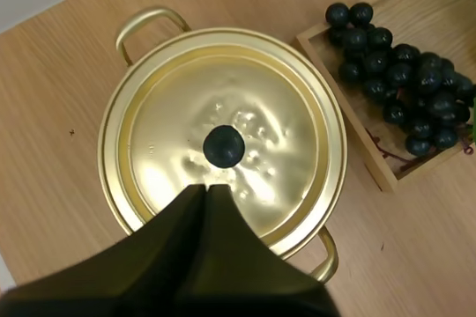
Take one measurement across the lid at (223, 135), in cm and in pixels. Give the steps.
Actual size ≈ 17.0 cm
Edge pixels: (104, 113), (346, 158)
Size in the image = √((346 - 104)² + (158 - 113)²) = 246 px
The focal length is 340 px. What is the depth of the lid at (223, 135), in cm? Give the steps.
Depth = focal length · actual size / size in the image = 340 · 17.0 / 246 = 23.5 cm
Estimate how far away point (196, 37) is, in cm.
24.6
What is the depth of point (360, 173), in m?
0.314
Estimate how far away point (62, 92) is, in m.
0.310
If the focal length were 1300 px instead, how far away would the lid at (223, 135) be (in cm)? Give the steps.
Depth = focal length · actual size / size in the image = 1300 · 17.0 / 246 = 89.8 cm
